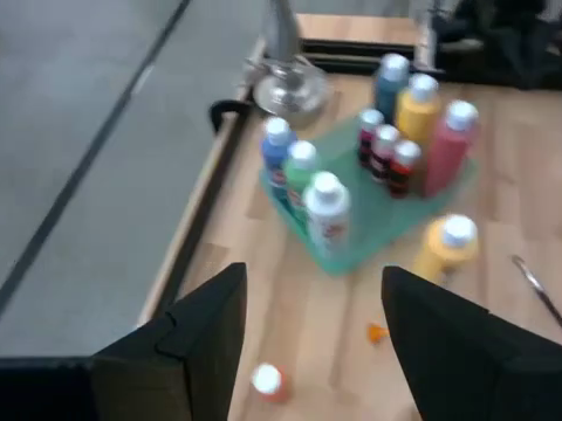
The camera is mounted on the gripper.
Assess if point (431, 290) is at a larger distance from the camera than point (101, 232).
Nope.
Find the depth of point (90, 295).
1.50 m.
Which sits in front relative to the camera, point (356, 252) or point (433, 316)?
Point (433, 316).
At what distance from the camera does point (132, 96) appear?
2.04 m.
